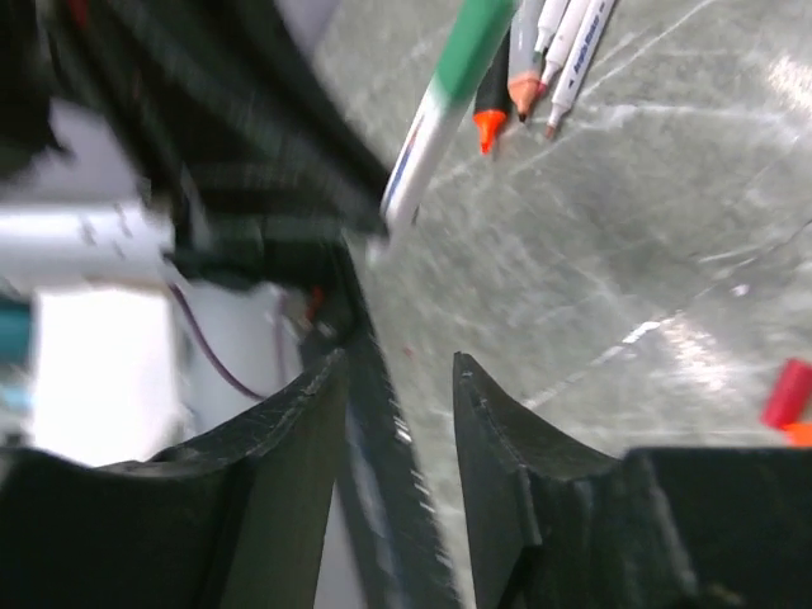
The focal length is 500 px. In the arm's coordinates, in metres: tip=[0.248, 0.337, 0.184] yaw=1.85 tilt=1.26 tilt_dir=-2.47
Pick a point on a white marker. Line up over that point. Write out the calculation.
White marker: at (593, 24)
Going straight down, the gripper lands at: (660, 379)
Gap right in the image ≈ -0.013 m
Gap up in the image ≈ 0.209 m
Image right, in the arm's axes = (cos(yaw), sin(yaw)) = (cos(1.85), sin(1.85)) = (-0.276, 0.961)
Image up, in the arm's axes = (-sin(yaw), cos(yaw)) = (-0.961, -0.276)
Move = gap right × image right + gap up × image up = -0.013 × (-0.276, 0.961) + 0.209 × (-0.961, -0.276) = (-0.197, -0.070) m
Goal = tip + move = (0.248, 0.337) + (-0.197, -0.070) = (0.051, 0.267) m
Distance to move = √((-0.197)² + (-0.070)²) = 0.209 m
Lined up to begin with (within 0.02 m)? 0.209 ≥ 0.02, so no
